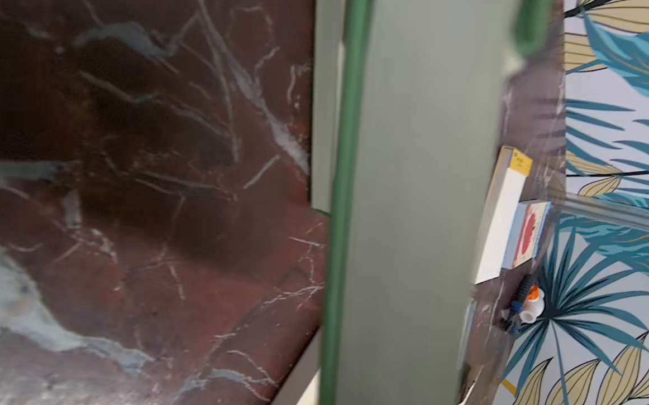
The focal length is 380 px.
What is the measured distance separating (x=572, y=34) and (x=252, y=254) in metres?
0.568

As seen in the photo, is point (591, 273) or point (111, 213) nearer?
point (111, 213)

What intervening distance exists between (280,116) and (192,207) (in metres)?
0.052

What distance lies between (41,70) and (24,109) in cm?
1.0

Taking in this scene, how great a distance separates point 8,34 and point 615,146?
843 mm

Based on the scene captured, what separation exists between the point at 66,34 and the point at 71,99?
0.015 meters

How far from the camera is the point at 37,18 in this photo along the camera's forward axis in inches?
4.07

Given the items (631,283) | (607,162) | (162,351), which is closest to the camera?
(162,351)

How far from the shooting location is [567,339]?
787mm

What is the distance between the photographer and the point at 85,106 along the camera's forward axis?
0.114m

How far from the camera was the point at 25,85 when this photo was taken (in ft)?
0.342

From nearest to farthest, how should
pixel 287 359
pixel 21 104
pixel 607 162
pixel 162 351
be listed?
pixel 21 104, pixel 162 351, pixel 287 359, pixel 607 162

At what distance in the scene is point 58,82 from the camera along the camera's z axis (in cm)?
10.9

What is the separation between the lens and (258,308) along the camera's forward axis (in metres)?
0.183

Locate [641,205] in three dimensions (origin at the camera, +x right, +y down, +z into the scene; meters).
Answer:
(0.712, 0.006, 0.782)

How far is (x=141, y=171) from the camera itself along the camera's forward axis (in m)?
0.129

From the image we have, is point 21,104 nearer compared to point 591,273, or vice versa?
point 21,104

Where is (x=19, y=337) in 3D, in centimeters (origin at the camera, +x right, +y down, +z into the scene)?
(-8.7, 3.7, 11.3)

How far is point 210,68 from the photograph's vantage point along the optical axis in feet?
0.460

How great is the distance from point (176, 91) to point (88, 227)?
49mm

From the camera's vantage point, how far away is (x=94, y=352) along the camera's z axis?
129 mm

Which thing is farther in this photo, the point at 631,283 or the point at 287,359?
the point at 631,283

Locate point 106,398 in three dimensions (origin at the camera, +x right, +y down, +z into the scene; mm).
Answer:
(-76, 66, 136)
